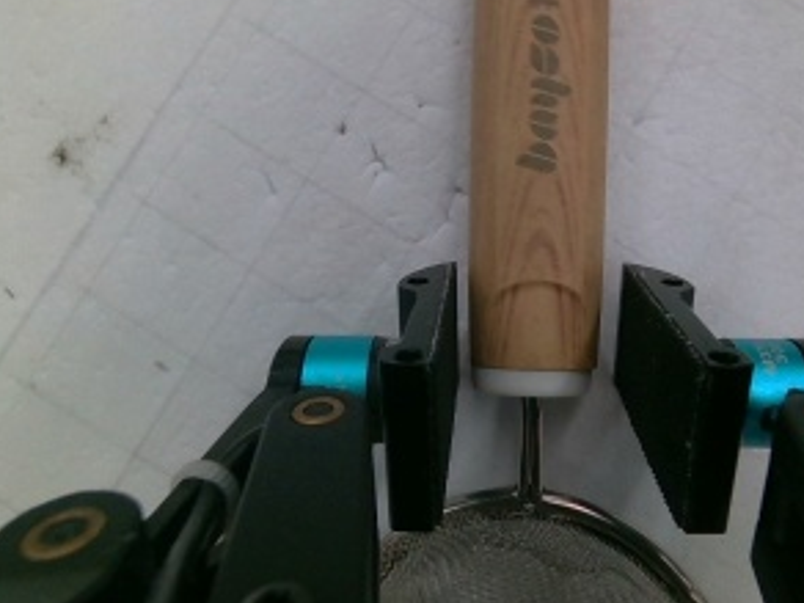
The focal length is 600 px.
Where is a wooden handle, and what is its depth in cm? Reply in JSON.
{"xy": [541, 17], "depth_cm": 8.6}
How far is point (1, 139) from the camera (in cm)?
11.5
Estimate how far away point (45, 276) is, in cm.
11.3
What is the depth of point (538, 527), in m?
0.092
